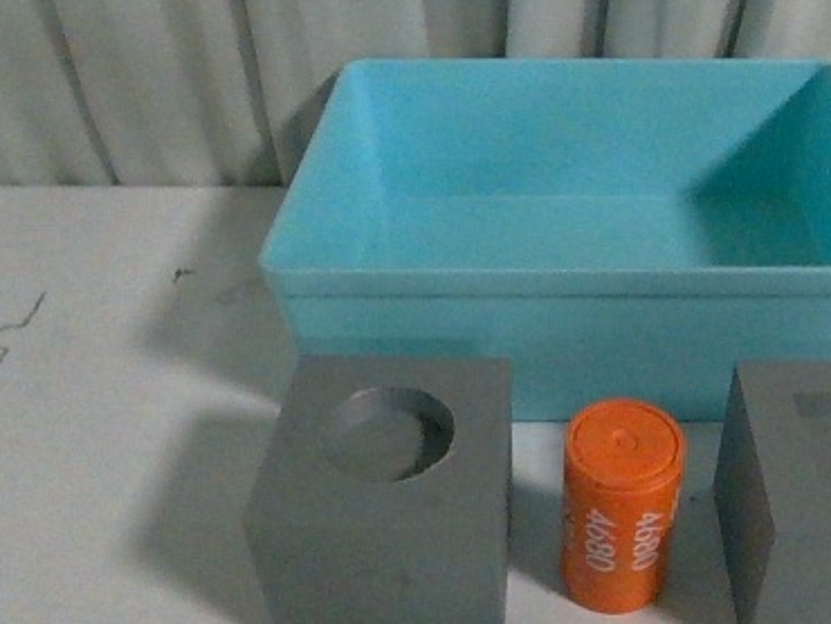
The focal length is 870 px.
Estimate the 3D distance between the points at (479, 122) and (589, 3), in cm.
10.6
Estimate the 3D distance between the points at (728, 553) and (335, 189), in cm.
33.2
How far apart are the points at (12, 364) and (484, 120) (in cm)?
31.5
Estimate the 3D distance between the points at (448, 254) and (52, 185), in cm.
32.6
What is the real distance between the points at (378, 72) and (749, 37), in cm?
24.3
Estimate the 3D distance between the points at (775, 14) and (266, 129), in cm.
35.4
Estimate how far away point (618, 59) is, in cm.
57.0
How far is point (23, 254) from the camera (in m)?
0.66
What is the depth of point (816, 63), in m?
0.59
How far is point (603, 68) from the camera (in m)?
0.58
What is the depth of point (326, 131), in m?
0.57
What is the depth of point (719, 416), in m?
0.39
